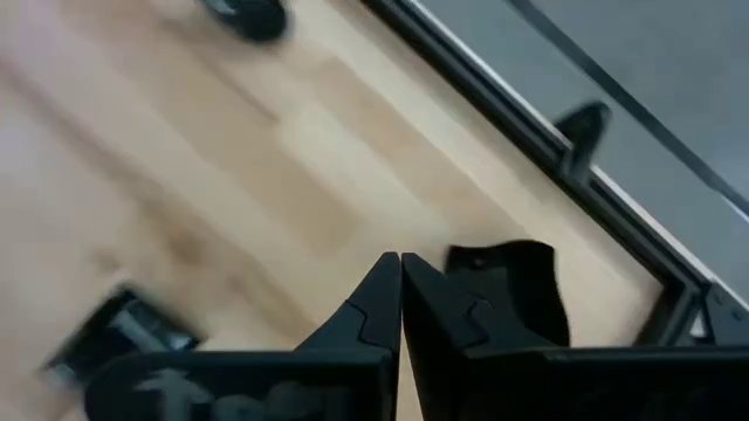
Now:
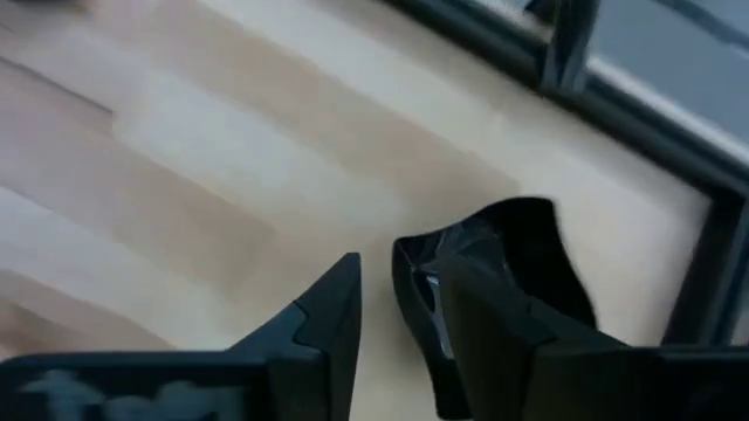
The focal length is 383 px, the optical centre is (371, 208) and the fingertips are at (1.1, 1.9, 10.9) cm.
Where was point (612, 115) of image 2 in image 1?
[604, 208]
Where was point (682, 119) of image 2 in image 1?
[652, 223]
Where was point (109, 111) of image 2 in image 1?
[275, 120]
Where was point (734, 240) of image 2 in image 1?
[674, 316]
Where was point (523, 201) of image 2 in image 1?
[533, 244]
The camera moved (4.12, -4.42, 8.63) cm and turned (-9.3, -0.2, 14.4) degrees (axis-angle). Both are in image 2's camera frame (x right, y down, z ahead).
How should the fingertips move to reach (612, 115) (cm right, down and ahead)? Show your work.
Match in image 1: (604, 208)
Lens distortion: small
Corrected for the turn = (604, 208) rotated by (9.3, 0.2, -14.4) degrees = (596, 86)
Parallax in y = 86 − 115 = -29 px
Pixels from centre = 86 − 208 = -122 px
Depth = (focal length × move down − pixels from centre × move ahead) / parallax = (383 × (-4.42) − (-122) × 8.63) / (-29) = (-1692.86 − (-1052.86)) / (-29) = -640 / (-29) = 22.1 cm
Right of the camera ≈ 14.1 cm
Down from the camera ≈ -5.4 cm
From the fingertips = (right, down, depth) − fingertips = (14.1, -5.4, 22.1) − (1.1, 1.9, 10.9) = (13.0, -7.3, 11.2) cm
If I closed now, would that point be between the fingertips? no
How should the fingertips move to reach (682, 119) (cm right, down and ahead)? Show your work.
Match in image 1: (652, 223)
Lens distortion: small
Corrected for the turn = (652, 223) rotated by (9.3, 0.2, -14.4) degrees = (647, 89)
Parallax in x = 647 − 682 = -35 px
Pixels from centre = 647 − 371 = 276 px
Depth = (focal length × move right − pixels from centre × move ahead) / parallax = (383 × 4.12 − 276 × 8.63) / (-35) = (1577.96 − 2381.88) / (-35) = -803.92 / (-35) = 23.0 cm
Right of the camera ≈ 19.0 cm
Down from the camera ≈ -5.3 cm
From the fingertips = (right, down, depth) − fingertips = (19.0, -5.3, 23.0) − (1.1, 1.9, 10.9) = (17.9, -7.2, 12.1) cm
If I closed now, would that point be between the fingertips? no
